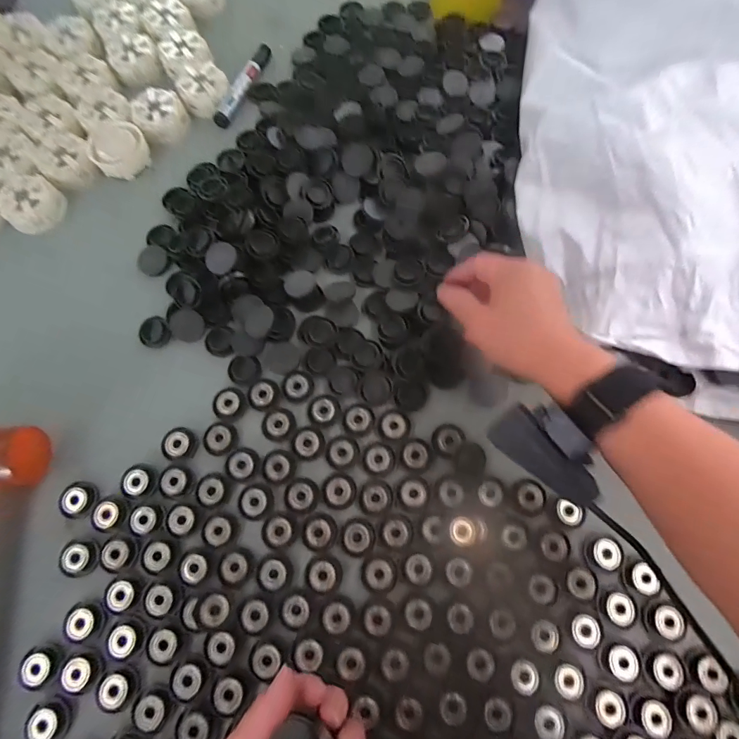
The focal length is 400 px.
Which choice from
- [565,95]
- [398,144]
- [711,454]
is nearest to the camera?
[711,454]

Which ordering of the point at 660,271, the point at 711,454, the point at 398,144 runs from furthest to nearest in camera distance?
the point at 398,144, the point at 660,271, the point at 711,454

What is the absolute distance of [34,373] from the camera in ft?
2.17

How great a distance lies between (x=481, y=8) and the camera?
1.760ft

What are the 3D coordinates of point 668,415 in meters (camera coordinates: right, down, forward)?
(0.161, 0.025, 0.216)

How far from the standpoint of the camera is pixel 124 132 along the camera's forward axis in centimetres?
46.5

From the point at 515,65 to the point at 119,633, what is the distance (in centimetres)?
72.9

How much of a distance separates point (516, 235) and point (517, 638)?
14.06 inches

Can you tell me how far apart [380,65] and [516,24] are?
19.3 cm

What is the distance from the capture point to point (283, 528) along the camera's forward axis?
1.162ft

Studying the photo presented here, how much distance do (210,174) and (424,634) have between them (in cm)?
51.0

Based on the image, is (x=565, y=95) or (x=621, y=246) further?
(x=565, y=95)

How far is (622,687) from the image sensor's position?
0.32 metres

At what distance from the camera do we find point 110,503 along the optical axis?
36.7 centimetres

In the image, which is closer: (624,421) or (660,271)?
(624,421)

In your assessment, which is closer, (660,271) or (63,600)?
(660,271)

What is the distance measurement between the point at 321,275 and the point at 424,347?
0.14 meters

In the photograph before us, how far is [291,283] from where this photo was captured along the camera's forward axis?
42.1 centimetres

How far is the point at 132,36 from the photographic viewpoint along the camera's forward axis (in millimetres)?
514

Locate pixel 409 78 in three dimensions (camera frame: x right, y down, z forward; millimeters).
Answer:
(50, -362, 499)

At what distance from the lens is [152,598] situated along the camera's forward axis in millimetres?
339

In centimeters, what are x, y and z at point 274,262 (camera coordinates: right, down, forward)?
(-10.1, -11.4, 42.9)

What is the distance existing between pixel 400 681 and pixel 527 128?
0.53 meters
